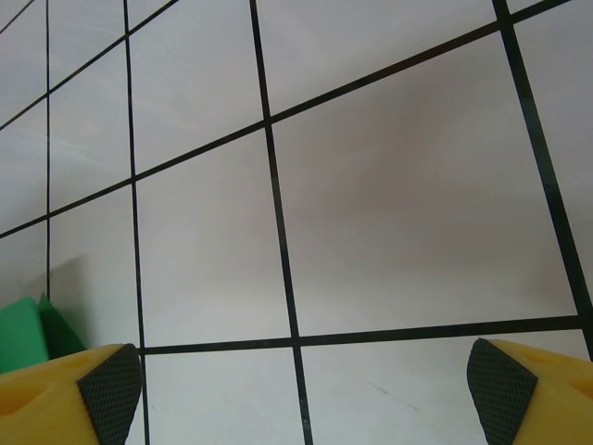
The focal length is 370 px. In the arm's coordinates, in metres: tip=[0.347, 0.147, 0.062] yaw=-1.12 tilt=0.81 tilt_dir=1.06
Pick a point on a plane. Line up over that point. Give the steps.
Plane: pixel (22, 334)
Going straight down, the gripper lands at: (375, 337)
Offset right in the picture ≈ -0.221 m
Offset up in the picture ≈ -0.007 m
Picture right, in the arm's axes = (cos(yaw), sin(yaw)) = (cos(-1.12), sin(-1.12)) = (0.436, -0.900)
Picture up, in the arm's axes = (-sin(yaw), cos(yaw)) = (0.900, 0.436)
Move = offset right * picture right + offset up * picture up = -0.221 * (0.436, -0.900) + (-0.007) * (0.900, 0.436) = (-0.103, 0.196) m
Goal = tip + move = (0.347, 0.147) + (-0.103, 0.196) = (0.244, 0.343) m
Distance to move = sqrt((-0.103)^2 + 0.196^2) = 0.221 m
Lined up before the move (within 0.02 m)? 0.221 >= 0.02, so no
